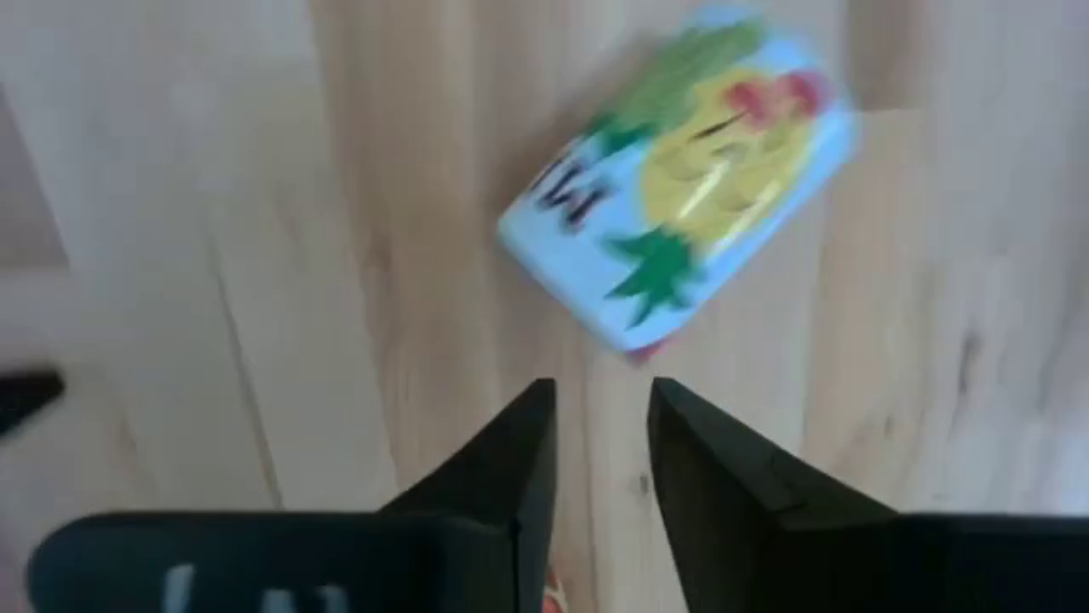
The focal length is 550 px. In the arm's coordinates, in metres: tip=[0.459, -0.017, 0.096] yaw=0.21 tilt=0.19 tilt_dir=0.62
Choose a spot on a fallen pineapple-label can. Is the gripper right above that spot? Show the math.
Fallen pineapple-label can: at (681, 164)
Where the gripper would land: (537, 286)
Error right in the picture: about 0.029 m
Error up in the picture: about 0.045 m
Picture right, in the arm's axes = (cos(yaw), sin(yaw)) = (cos(0.21), sin(0.21)) = (0.978, 0.208)
Picture up, in the arm's axes = (-sin(yaw), cos(yaw)) = (-0.208, 0.978)
Move = error right * picture right + error up * picture up = 0.029 * (0.978, 0.208) + 0.045 * (-0.208, 0.978) = (0.019, 0.050) m
Goal = tip + move = (0.459, -0.017) + (0.019, 0.050) = (0.478, 0.033) m
Length of the move = sqrt(0.019^2 + 0.050^2) = 0.053 m
Lined up (within 0.02 m)? 0.053 >= 0.02, so no
